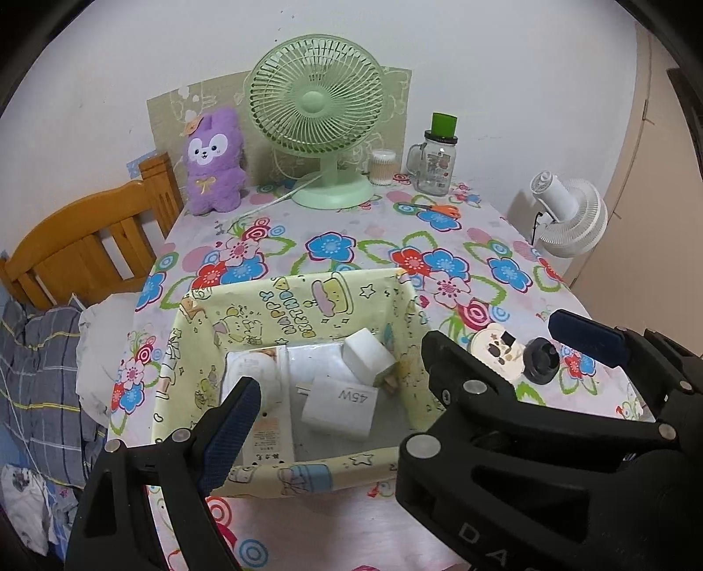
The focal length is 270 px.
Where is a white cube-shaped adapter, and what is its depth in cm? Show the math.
Location: (367, 358)
Endpoints: (347, 337), (384, 378)
Apparent span = sqrt((384 - 347)^2 + (378 - 337)^2) = 55 px
Actual span: about 4.9 cm
Depth = focal length * actual span / apparent span = 270 * 4.9 / 55 = 24.1 cm
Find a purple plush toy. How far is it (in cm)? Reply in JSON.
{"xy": [213, 163], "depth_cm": 41.5}
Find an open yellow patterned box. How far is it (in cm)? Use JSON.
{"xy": [387, 281], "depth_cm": 23.0}
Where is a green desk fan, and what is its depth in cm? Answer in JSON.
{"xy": [317, 114], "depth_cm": 31.5}
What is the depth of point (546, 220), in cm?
65.1
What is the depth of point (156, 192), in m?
0.450
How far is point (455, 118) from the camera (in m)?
0.421
